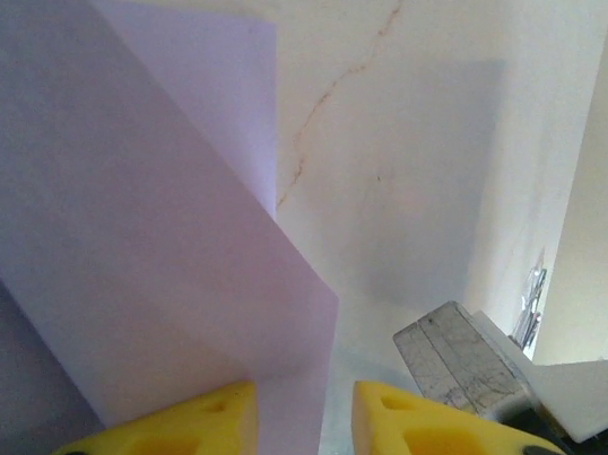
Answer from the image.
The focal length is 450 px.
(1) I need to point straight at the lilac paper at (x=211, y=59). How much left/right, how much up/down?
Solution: Left by 1.8 centimetres and up by 6.6 centimetres
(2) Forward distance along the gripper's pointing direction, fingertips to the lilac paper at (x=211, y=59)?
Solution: Roughly 2.3 centimetres
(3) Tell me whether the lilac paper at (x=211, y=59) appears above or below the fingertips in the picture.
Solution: Above
